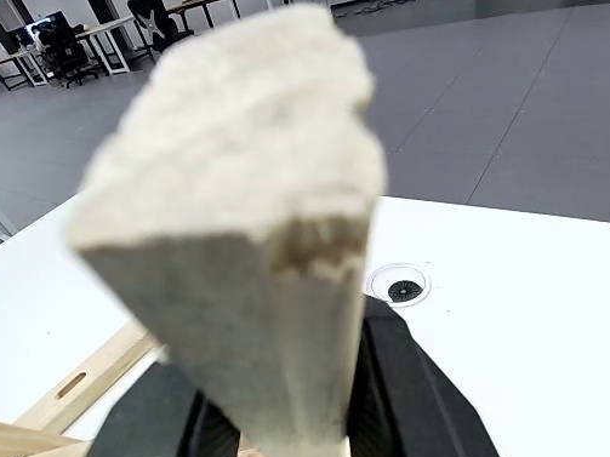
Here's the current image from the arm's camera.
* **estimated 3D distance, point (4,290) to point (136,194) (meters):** 0.613
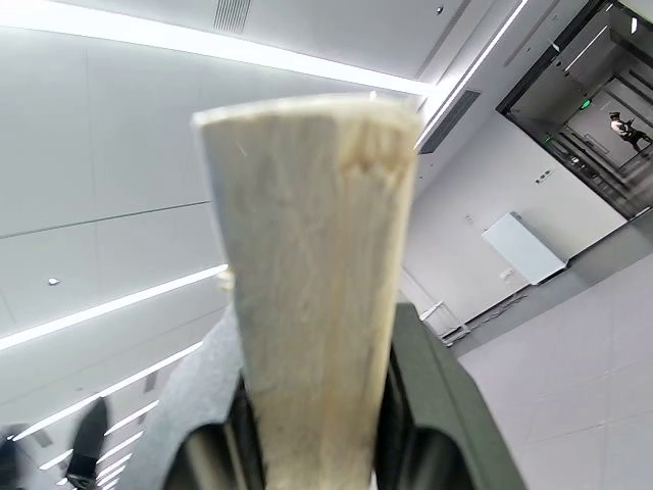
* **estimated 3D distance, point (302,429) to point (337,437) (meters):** 0.008
